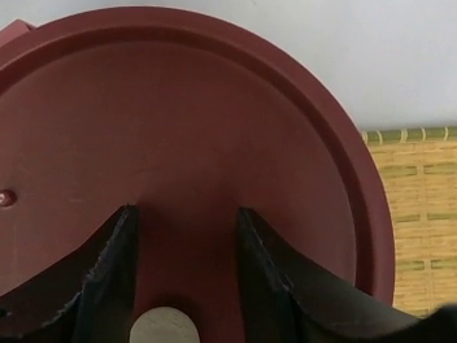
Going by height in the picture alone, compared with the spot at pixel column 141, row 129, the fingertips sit lower.
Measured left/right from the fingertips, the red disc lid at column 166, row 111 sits 0.5 cm to the left.
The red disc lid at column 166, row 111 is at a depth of 15.4 cm.
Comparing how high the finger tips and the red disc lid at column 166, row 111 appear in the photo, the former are lower.
